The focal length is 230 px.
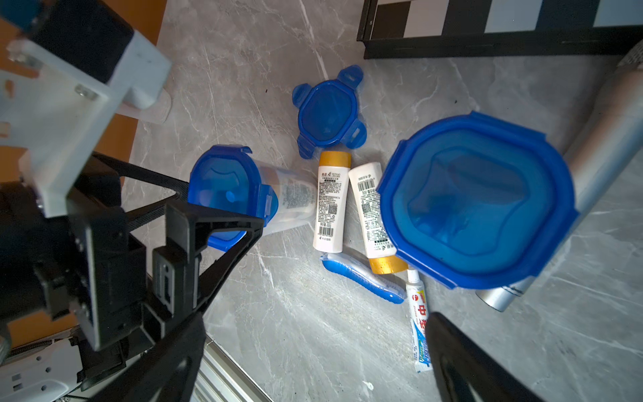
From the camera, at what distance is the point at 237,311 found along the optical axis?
376mm

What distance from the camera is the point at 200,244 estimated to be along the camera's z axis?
116mm

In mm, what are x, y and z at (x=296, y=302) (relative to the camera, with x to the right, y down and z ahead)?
(-25, 144, 327)

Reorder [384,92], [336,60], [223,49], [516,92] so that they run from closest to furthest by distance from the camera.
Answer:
[516,92]
[384,92]
[336,60]
[223,49]

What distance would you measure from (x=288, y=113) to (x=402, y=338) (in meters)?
0.316

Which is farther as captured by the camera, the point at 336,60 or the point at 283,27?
the point at 283,27

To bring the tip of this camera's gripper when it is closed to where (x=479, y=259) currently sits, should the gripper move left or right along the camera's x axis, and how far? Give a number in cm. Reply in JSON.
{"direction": "right", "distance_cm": 8.4}

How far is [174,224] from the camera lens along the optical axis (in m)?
0.113

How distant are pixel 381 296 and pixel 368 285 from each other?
0.70 inches

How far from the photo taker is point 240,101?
0.382m

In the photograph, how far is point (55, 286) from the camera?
10.6 centimetres

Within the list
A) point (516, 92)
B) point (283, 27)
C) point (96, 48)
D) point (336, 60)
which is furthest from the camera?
point (283, 27)

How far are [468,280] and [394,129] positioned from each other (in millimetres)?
197

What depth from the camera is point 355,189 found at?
26.6 centimetres

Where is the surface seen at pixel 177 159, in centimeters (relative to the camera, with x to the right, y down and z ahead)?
(-27.3, -6.8, 45.1)

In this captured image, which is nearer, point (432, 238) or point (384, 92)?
point (432, 238)

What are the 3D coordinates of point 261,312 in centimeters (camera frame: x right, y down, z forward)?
(-8.3, 17.1, 35.4)

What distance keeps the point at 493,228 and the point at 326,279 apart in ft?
0.747

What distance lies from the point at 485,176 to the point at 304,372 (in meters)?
0.333

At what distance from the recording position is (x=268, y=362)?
346 mm

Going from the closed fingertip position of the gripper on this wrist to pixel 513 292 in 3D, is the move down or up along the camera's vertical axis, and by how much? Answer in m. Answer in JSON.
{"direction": "down", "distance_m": 0.029}

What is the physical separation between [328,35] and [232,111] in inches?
7.50

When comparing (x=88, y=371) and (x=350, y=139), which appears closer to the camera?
(x=350, y=139)

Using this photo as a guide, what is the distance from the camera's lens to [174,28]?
18.28 inches

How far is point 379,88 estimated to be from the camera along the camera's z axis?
0.283 metres

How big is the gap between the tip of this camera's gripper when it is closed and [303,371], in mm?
290

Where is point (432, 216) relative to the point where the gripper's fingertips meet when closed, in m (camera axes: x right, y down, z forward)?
(0.065, -0.040, 0.029)
